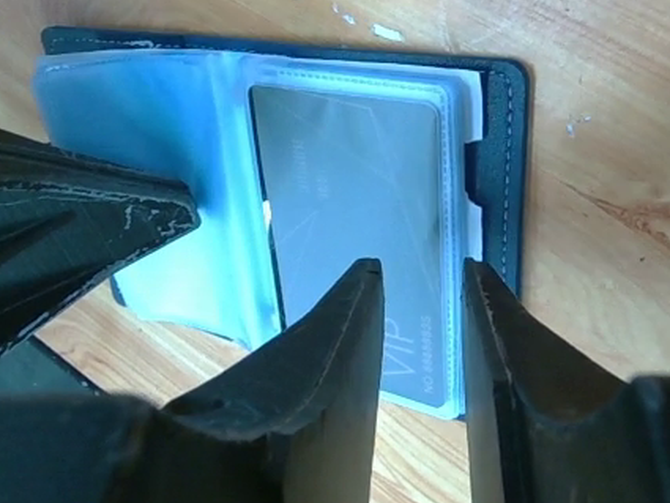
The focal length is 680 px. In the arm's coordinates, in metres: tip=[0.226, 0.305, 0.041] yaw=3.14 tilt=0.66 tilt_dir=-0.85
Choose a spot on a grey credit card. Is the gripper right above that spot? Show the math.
Grey credit card: pixel (350, 147)
Going straight down, the gripper lands at: (439, 235)
Error right in the picture: about -0.024 m
Error up in the picture: about 0.020 m
Picture right, in the arm's axes = (cos(yaw), sin(yaw)) = (cos(3.14), sin(3.14)) = (-1.000, 0.002)
Picture up, in the arm's axes = (-sin(yaw), cos(yaw)) = (-0.002, -1.000)
Move = error right * picture right + error up * picture up = -0.024 * (-1.000, 0.002) + 0.020 * (-0.002, -1.000) = (0.024, -0.020) m
New position = tip + move = (0.226, 0.305) + (0.024, -0.020) = (0.250, 0.285) m
Length of the move = sqrt(0.024^2 + (-0.020)^2) = 0.031 m
Lined up (within 0.02 m)? 0.031 >= 0.02, so no
